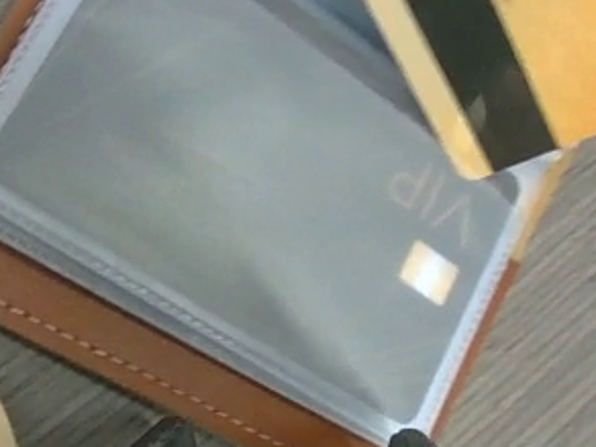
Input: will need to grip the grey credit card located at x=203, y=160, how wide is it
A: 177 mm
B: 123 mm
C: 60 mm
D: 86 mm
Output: C
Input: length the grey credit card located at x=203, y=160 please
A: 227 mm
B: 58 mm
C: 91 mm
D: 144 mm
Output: C
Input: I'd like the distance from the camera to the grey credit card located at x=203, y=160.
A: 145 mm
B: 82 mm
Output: A
